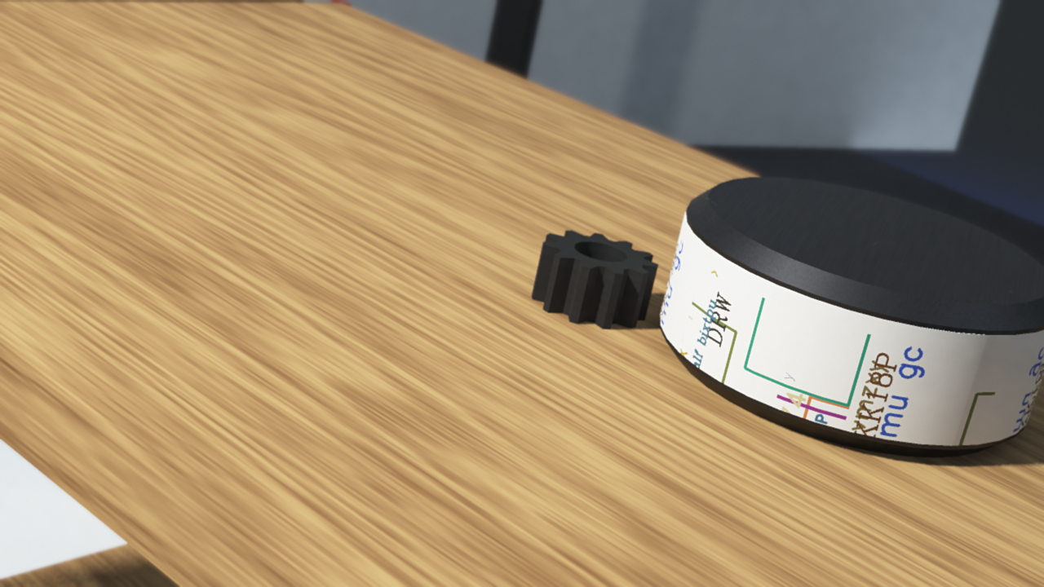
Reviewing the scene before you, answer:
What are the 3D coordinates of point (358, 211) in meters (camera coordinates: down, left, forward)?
(-0.021, 0.042, 0.417)

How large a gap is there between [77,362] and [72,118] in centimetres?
15.7

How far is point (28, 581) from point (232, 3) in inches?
9.50

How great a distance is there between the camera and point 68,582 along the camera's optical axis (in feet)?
2.134

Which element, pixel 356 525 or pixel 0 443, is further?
pixel 0 443

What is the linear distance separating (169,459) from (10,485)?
0.503 metres

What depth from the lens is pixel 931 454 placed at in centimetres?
33.9

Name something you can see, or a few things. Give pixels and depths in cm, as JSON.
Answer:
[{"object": "gear", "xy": [594, 280], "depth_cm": 37.1}]

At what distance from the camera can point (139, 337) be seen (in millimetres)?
318

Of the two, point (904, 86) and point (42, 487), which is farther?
point (904, 86)

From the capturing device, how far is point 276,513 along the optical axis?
26.5cm

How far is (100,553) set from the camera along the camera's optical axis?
675mm

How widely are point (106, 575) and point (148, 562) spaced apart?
0.79 inches

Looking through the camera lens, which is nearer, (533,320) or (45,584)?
(533,320)

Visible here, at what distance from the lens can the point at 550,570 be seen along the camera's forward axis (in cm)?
26.6

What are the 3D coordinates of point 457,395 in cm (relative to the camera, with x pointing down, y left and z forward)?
(2.0, 1.3, 32.2)

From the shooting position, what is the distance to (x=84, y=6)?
1.855ft

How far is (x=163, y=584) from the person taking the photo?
663mm
